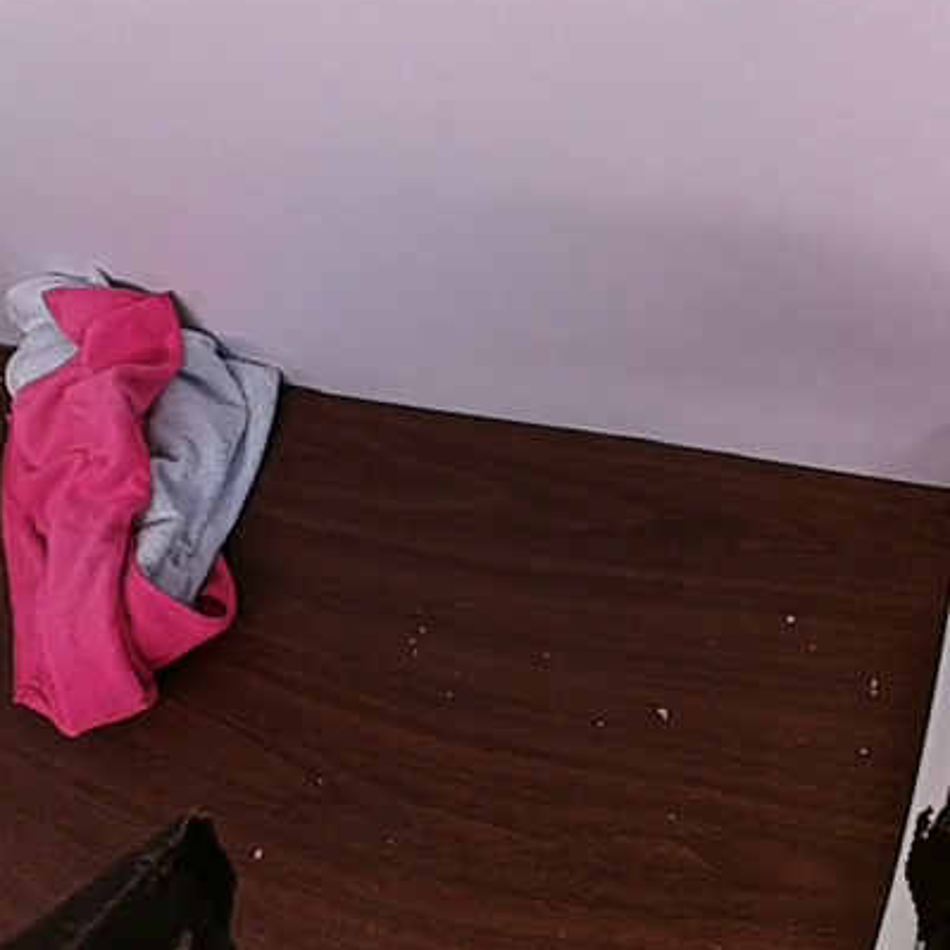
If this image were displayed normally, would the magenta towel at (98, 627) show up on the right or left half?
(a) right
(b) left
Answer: b
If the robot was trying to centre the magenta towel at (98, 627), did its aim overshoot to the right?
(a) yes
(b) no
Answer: a
